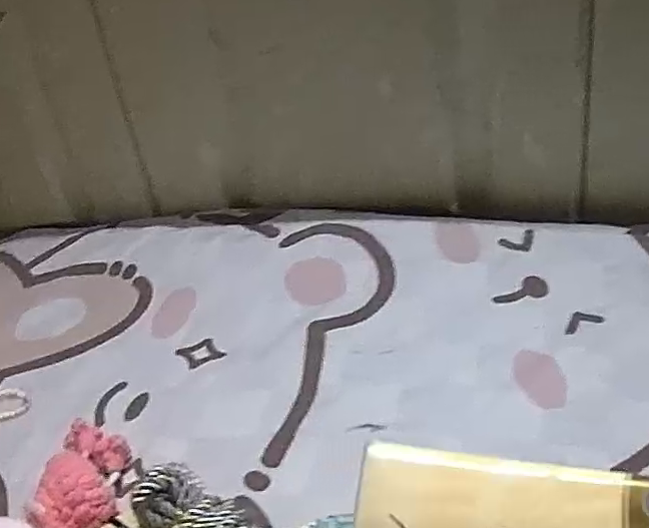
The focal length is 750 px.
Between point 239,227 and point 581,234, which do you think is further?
point 239,227

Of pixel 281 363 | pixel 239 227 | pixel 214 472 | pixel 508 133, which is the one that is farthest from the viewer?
pixel 239 227

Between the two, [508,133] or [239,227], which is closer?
[508,133]

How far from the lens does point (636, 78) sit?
1.481 ft

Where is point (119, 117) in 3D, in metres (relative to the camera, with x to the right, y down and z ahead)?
(-0.170, -0.119, 0.585)

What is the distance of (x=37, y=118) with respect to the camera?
60.4 centimetres

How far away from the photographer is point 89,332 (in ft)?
1.76

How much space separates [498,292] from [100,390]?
27.4 centimetres

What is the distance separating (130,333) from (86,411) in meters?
0.07

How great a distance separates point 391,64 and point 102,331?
275 millimetres

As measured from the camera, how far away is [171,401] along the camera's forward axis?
461 mm

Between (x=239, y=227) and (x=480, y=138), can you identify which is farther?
(x=239, y=227)

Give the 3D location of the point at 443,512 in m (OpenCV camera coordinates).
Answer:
(0.021, 0.045, 0.130)

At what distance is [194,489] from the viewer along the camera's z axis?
338 mm

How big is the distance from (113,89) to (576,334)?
0.40 meters

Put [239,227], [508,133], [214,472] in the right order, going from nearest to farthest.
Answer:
[214,472]
[508,133]
[239,227]

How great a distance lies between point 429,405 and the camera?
41.6 cm

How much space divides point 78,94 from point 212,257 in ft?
0.59

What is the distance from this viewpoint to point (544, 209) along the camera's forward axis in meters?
0.54

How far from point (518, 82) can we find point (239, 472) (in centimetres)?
30.2

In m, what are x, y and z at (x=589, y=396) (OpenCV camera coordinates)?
(0.149, 0.074, 0.399)

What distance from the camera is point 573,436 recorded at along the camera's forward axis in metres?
0.38

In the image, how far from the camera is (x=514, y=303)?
1.537ft
